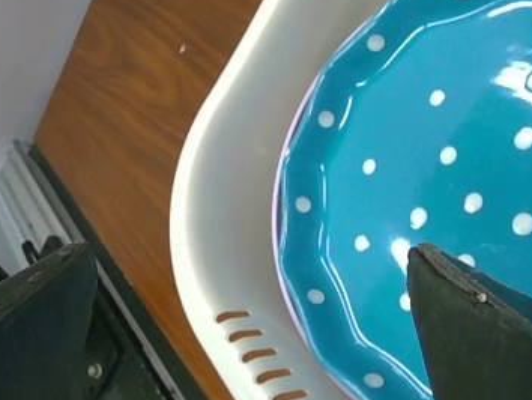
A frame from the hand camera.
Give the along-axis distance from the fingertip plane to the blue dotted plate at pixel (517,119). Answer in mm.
82 millimeters.
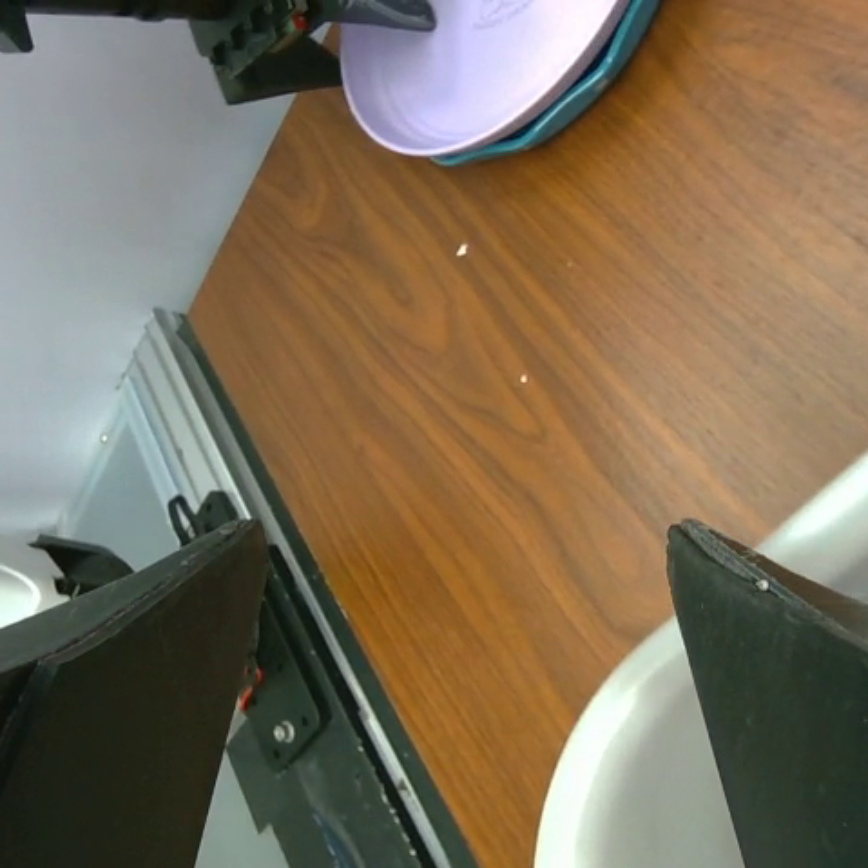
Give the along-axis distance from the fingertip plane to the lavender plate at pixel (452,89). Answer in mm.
314 millimeters.
